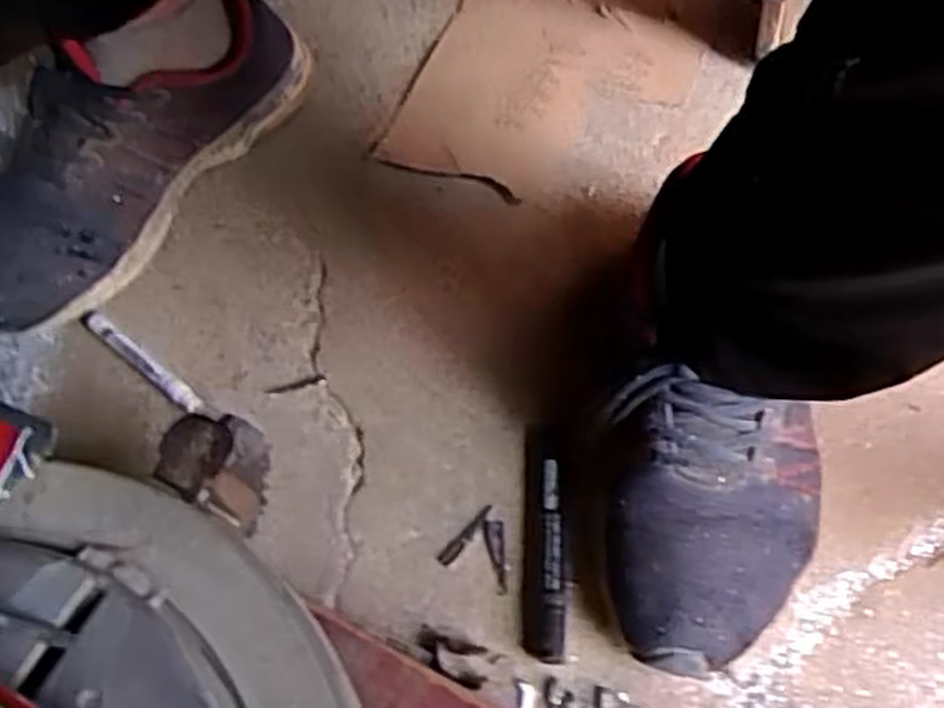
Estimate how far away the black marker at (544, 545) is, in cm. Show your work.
Edges: (544, 426), (544, 662)
Physical size across the view ≈ 12.7 cm
Apparent size = 662 − 426 = 236 px
Focal length ≈ 970 px
Distance from the camera = focal length × physical size / apparent size = 970 × 12.7 / 236 = 52.2 cm
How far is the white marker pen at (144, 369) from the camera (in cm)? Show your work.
Edges: (90, 312), (215, 420)
Physical size across the view ≈ 10.1 cm
Apparent size = √((215 − 90)² + (420 − 312)²) = 165 px
Distance from the camera = focal length × physical size / apparent size = 970 × 10.1 / 165 = 59.4 cm
